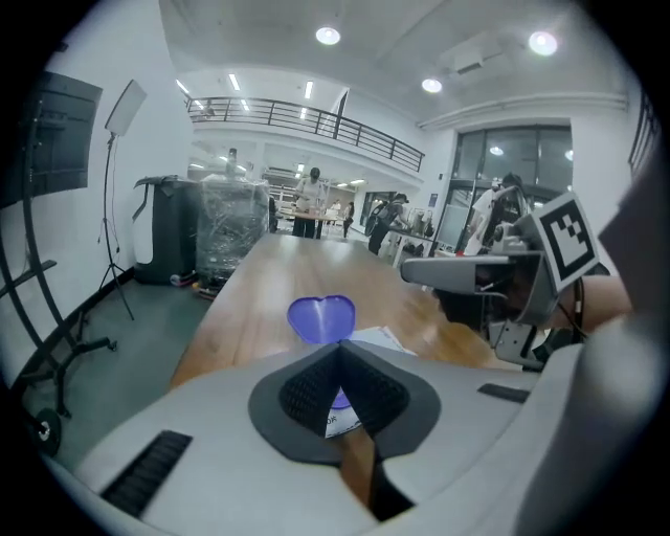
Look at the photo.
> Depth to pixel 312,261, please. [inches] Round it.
The depth is 22 in.
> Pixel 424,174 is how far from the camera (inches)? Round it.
Estimated at 193 in.
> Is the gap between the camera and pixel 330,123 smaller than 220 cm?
Nope.
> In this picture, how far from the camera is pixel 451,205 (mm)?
Close to 4292 mm.
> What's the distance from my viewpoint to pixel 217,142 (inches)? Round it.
It's roughly 116 in from the lens.
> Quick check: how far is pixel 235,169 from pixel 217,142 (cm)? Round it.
Roughly 387 cm.
